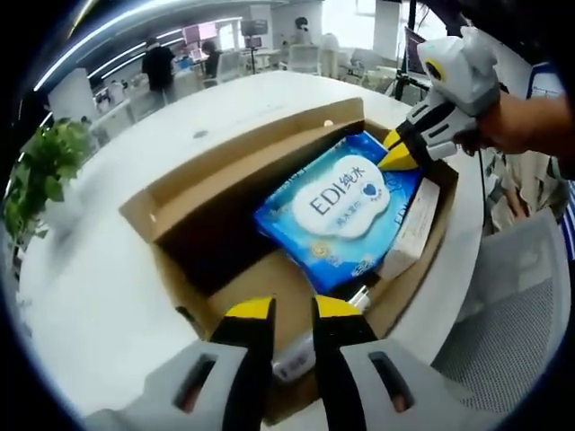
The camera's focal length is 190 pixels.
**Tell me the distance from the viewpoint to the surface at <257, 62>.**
113.5 inches

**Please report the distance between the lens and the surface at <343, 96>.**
21.7 inches

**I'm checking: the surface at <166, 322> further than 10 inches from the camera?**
No

